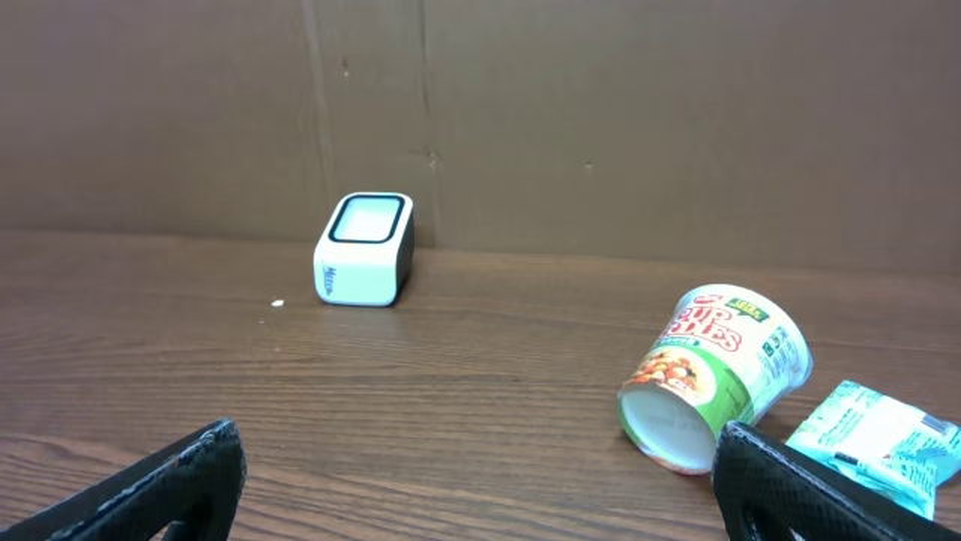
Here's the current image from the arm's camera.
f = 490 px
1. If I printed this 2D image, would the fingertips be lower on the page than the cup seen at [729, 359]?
Yes.
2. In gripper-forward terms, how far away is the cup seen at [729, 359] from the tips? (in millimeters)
178 millimeters.
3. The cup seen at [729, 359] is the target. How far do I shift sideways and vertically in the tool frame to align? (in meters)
Right by 0.155 meters, down by 0.104 meters.
